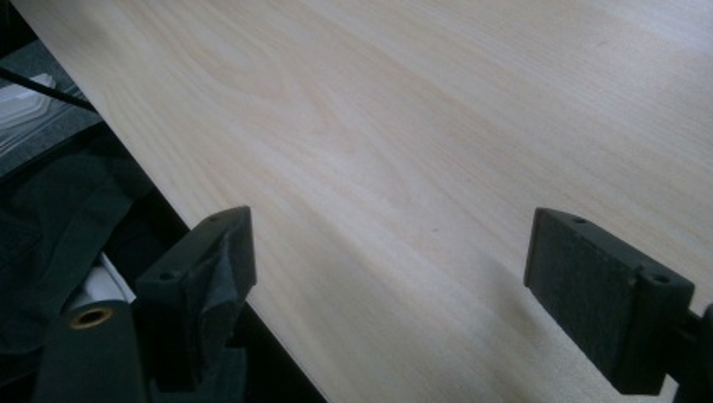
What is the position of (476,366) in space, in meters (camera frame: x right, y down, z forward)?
(0.034, 0.047, 0.104)

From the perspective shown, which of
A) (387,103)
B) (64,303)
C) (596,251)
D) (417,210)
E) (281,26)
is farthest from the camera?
(64,303)

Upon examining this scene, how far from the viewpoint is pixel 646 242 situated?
0.114 meters

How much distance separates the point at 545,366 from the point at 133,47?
0.748ft

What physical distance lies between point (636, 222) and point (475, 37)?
10.0cm

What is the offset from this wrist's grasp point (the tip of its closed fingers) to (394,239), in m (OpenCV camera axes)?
(0.004, 0.006, 0.012)

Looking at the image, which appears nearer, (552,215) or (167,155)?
(552,215)

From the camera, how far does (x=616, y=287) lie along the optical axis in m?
0.066

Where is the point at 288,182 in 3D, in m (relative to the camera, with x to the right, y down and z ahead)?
(-0.026, -0.007, 0.140)

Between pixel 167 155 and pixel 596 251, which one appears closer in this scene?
pixel 596 251

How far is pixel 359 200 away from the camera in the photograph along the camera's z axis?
13.3 cm

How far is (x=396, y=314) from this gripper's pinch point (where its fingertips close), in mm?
29

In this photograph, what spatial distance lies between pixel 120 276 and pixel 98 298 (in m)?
0.017

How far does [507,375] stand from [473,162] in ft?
0.234

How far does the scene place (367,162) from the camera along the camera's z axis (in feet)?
0.459

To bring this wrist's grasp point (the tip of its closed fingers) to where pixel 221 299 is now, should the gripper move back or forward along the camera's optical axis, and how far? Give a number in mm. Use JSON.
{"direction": "back", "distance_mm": 38}

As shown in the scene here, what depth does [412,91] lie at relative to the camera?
0.502 feet

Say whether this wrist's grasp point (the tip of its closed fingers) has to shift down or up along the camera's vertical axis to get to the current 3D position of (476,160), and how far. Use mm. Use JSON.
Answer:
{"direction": "up", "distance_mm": 22}

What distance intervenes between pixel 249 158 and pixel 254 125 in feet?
0.056

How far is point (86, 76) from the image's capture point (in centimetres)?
18.3

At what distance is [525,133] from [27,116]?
139.4 cm

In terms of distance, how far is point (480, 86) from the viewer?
15.0 centimetres

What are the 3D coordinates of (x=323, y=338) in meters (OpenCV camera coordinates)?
(-0.010, 0.042, 0.112)

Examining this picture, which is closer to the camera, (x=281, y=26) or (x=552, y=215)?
(x=552, y=215)

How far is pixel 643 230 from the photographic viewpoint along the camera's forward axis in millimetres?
116

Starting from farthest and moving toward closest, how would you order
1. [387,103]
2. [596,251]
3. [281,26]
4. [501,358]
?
1. [281,26]
2. [387,103]
3. [501,358]
4. [596,251]

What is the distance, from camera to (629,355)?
6.4 centimetres
